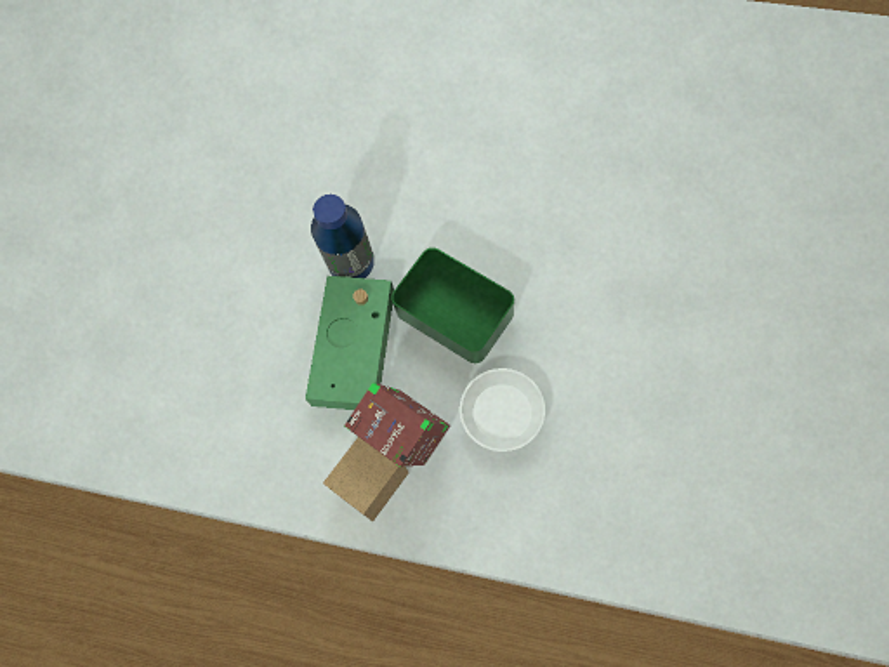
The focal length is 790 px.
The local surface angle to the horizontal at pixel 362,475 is 0°.
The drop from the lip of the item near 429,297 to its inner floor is 0.034m.
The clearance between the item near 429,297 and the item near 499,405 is 0.016m.
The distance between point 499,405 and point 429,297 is 0.134m.
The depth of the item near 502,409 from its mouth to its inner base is 0.012m.
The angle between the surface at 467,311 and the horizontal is 0°.
